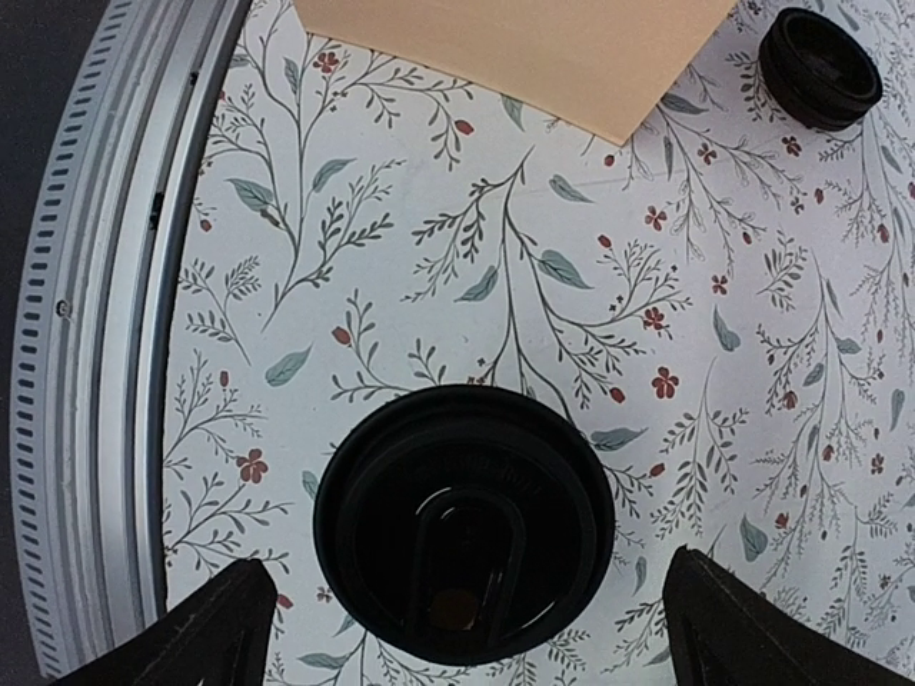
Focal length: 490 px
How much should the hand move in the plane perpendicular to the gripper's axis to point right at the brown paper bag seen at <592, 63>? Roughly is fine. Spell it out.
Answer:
sixty-two millimetres right, one hundred twenty millimetres up
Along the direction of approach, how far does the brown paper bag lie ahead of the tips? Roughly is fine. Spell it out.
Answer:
one hundred seventy-one millimetres
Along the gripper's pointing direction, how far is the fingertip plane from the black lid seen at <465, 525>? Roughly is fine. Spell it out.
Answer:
twenty-eight millimetres
